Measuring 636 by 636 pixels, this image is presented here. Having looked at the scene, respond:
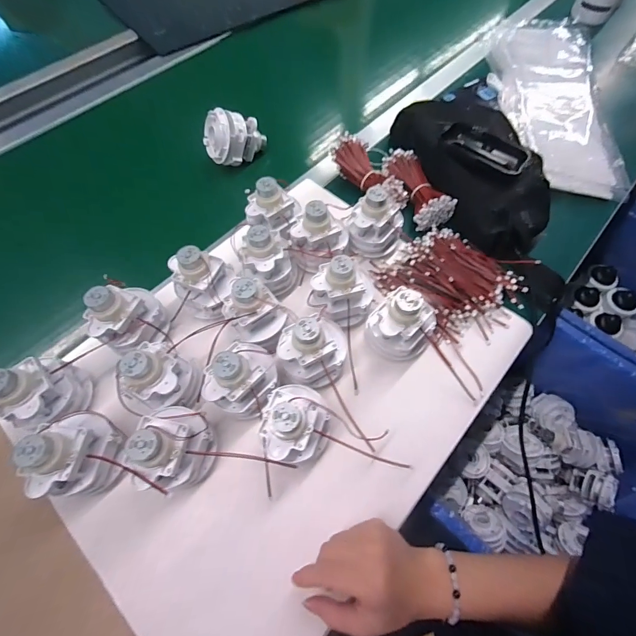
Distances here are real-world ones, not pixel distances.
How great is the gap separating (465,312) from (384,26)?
191.1 cm

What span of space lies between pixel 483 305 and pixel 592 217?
0.891ft

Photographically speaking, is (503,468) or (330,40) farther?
(330,40)

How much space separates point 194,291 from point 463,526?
1.551 ft

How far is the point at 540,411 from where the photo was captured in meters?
0.694

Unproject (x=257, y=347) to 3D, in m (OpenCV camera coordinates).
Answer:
(-0.062, 0.031, 0.347)

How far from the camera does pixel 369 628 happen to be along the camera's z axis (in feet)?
0.833

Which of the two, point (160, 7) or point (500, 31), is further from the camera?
point (160, 7)

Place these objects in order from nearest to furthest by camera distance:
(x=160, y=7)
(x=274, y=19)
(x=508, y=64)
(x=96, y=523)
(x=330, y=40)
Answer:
(x=96, y=523) < (x=508, y=64) < (x=160, y=7) < (x=274, y=19) < (x=330, y=40)

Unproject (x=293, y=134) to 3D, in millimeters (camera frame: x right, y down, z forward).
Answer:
(-78, -596, 1078)

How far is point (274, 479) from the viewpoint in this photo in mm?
323

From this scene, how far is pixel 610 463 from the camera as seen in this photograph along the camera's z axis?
638 millimetres

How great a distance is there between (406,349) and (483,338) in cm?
10.9

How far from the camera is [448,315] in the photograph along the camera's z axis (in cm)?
39.7

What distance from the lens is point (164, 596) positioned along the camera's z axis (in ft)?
0.987

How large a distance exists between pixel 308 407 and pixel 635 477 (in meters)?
0.766

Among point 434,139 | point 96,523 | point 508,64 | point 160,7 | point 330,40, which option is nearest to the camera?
point 96,523

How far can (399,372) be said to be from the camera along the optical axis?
14.82 inches

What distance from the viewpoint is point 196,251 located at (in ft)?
1.138

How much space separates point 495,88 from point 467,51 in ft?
0.554

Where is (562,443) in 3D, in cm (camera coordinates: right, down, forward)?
(48.7, 25.0, 64.5)

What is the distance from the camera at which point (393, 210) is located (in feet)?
1.321
